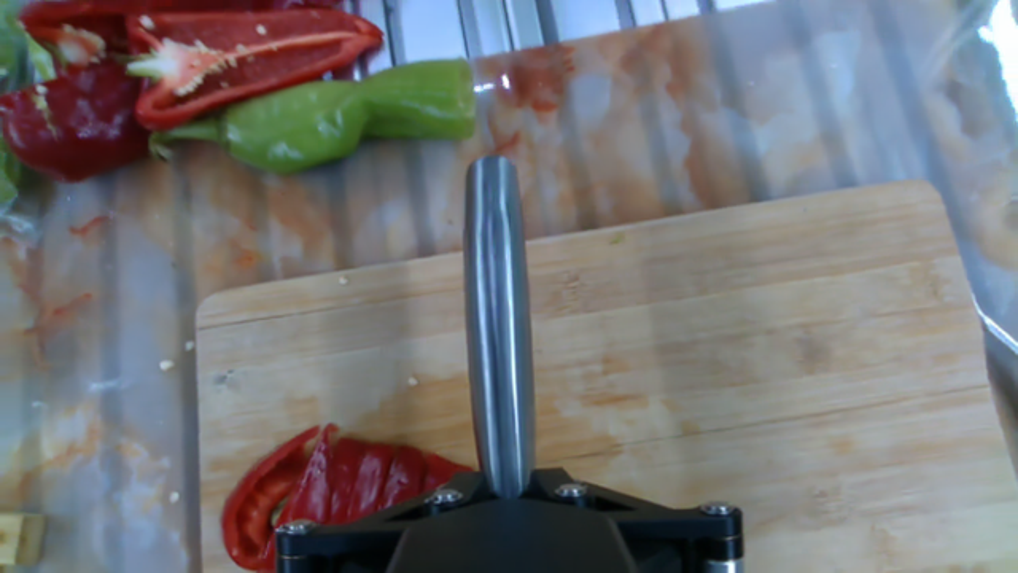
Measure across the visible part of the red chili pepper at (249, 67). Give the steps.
Physical size ≈ 10.1 cm
Endpoints: (132, 74), (352, 61)
Size in the image = sqrt((352 - 132)^2 + (74 - 61)^2) = 220 px
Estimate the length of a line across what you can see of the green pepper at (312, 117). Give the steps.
Physical size ≈ 4.0 cm
Endpoints: (306, 83), (322, 163)
Size in the image = sqrt((322 - 306)^2 + (163 - 83)^2) = 82 px
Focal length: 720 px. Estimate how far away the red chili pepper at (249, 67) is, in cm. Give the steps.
Depth = focal length * physical size / size in the image = 720 * 10.1 / 220 = 33.1 cm
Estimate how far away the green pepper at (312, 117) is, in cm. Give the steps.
Depth = focal length * physical size / size in the image = 720 * 4.0 / 82 = 35.1 cm
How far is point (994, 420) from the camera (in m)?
0.288
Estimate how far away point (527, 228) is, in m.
0.347
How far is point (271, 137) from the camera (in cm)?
34.3
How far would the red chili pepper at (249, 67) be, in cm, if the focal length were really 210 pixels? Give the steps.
Depth = focal length * physical size / size in the image = 210 * 10.1 / 220 = 9.6 cm
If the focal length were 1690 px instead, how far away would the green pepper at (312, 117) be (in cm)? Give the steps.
Depth = focal length * physical size / size in the image = 1690 * 4.0 / 82 = 82.4 cm
